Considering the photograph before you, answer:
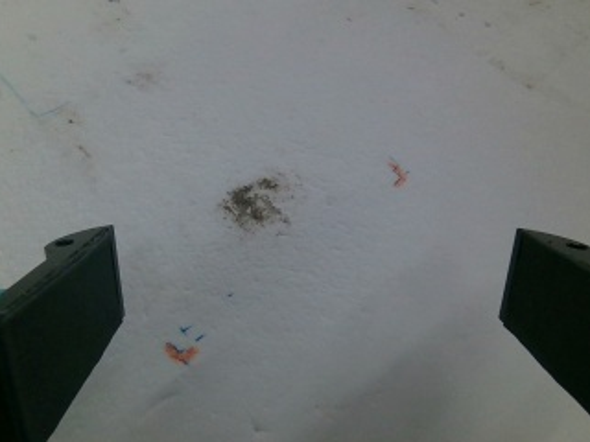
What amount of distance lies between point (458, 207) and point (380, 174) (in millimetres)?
31

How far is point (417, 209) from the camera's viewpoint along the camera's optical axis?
0.483 ft

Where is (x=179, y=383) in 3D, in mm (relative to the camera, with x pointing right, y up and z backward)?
(-31, -44, -106)

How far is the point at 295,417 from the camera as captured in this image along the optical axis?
0.351 ft

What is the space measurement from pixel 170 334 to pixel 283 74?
11.7 cm

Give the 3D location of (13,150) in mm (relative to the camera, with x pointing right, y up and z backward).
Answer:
(-99, 25, -134)

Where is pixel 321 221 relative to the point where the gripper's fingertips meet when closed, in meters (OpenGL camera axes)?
(0.006, 0.007, -0.025)

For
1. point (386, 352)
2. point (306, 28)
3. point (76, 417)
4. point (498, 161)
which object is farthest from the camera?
point (306, 28)

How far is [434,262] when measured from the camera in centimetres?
13.7

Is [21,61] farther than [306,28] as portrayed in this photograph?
No

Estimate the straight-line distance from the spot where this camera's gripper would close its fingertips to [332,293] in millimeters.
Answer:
21

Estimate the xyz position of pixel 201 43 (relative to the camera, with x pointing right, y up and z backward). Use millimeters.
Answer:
(-42, 79, -175)

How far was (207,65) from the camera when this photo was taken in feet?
0.55

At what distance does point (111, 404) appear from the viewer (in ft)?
0.33

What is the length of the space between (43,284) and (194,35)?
5.75 inches

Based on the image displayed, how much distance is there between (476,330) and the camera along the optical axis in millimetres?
128

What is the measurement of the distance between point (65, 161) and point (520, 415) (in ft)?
0.54

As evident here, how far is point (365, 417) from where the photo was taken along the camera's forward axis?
0.11 metres

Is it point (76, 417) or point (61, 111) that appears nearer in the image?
point (76, 417)

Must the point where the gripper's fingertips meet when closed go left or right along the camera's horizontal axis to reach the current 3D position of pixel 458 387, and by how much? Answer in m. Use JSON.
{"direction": "right", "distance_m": 0.044}

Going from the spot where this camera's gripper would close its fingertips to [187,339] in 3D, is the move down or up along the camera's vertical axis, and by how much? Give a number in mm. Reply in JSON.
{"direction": "down", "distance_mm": 26}

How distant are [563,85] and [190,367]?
207mm

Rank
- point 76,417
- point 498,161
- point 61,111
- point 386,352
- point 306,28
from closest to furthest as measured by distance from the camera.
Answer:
point 76,417
point 386,352
point 61,111
point 498,161
point 306,28

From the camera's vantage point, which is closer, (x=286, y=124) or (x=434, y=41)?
(x=286, y=124)

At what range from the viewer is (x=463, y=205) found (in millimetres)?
151

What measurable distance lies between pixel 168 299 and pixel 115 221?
0.03m

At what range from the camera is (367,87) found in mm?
176
